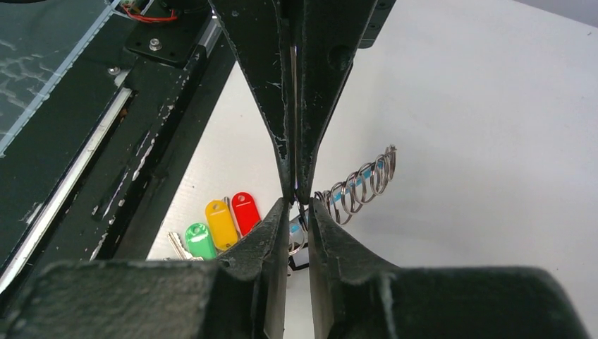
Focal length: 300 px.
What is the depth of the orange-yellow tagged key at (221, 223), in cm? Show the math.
Actual span: about 2.2 cm
Edge pixels: (209, 228), (233, 220)
Span in pixels = sqrt((233 - 209)^2 + (228 - 220)^2) = 25 px
Depth = focal length * actual span / span in pixels = 300 * 2.2 / 25 = 26.4 cm
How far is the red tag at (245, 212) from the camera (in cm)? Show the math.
Actual span: about 2.1 cm
Edge pixels: (235, 216), (256, 208)
Span in pixels = sqrt((256 - 235)^2 + (216 - 208)^2) = 22 px
Depth = focal length * actual span / span in pixels = 300 * 2.1 / 22 = 28.6 cm
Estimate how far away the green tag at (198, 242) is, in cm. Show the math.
Actual span: about 2.2 cm
Edge pixels: (188, 246), (212, 238)
Span in pixels = sqrt((212 - 188)^2 + (246 - 238)^2) = 25 px
Depth = focal length * actual span / span in pixels = 300 * 2.2 / 25 = 26.4 cm
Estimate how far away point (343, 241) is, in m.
0.09
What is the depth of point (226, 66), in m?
0.37
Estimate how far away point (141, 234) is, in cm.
28.1
